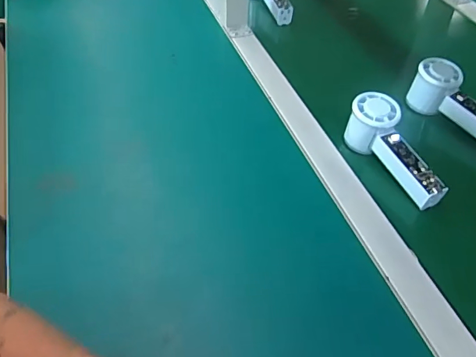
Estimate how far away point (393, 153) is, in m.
0.477
